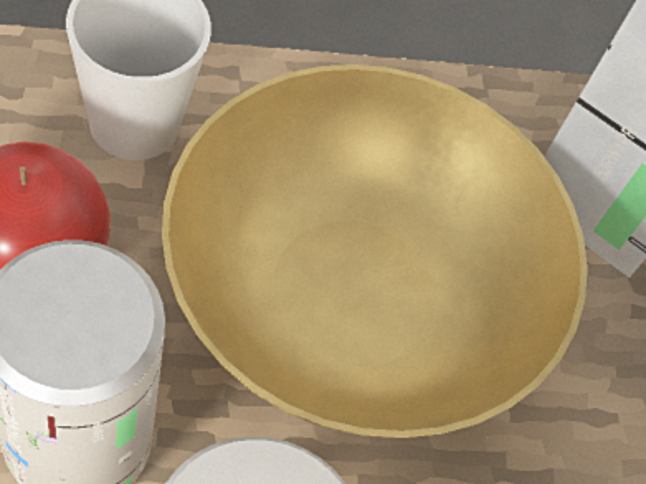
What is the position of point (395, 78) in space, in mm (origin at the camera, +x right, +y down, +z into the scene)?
(34, -78, 575)

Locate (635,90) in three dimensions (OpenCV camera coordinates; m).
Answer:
(0.134, -0.065, 0.524)

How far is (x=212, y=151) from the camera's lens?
54.8 centimetres

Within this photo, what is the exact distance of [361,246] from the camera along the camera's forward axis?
0.582m

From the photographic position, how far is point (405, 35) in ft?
5.389

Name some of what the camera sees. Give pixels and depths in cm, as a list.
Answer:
- bowl [374, 251]: 58.2 cm
- can [73, 369]: 39.7 cm

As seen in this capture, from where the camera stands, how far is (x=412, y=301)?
0.571 metres

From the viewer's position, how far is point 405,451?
21.06 inches

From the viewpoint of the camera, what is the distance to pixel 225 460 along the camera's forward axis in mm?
387

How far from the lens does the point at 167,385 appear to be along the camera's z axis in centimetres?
53.1

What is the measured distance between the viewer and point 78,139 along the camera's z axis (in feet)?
1.940
